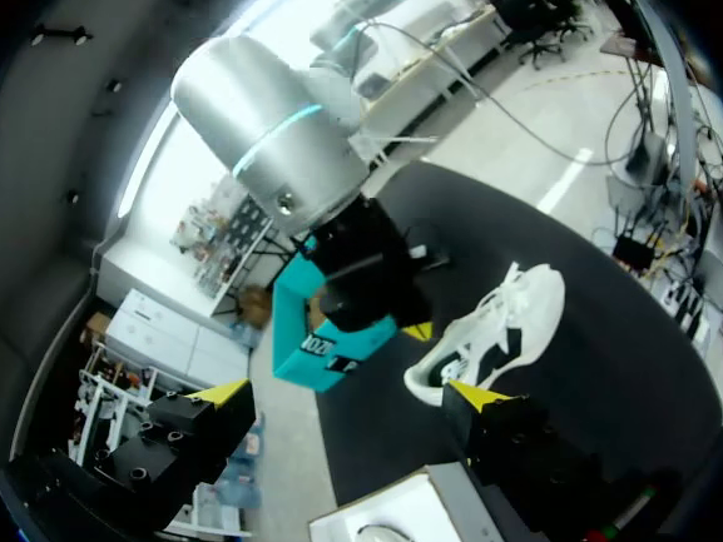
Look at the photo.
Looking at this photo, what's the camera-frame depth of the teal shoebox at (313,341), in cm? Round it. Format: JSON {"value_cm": 53}
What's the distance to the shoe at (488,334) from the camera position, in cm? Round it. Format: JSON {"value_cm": 31}
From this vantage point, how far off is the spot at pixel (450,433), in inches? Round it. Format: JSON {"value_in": 14}
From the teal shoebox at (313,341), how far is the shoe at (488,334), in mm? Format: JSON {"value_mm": 348}
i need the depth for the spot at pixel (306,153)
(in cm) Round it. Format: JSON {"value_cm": 18}
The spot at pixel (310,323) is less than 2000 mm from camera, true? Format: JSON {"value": true}
